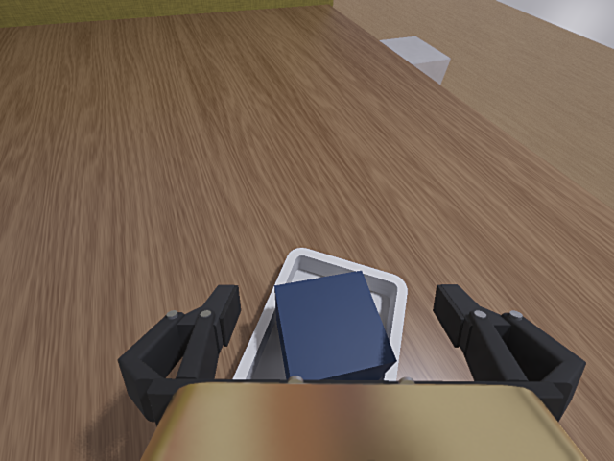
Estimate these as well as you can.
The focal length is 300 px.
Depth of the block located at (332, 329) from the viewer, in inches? 7.2 inches
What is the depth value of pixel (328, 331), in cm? 18.3 centimetres
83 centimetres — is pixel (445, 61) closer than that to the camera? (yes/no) no
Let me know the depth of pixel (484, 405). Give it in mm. 80 millimetres
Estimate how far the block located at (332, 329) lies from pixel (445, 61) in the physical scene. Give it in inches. 67.3 inches
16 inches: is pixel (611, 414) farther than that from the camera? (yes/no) no
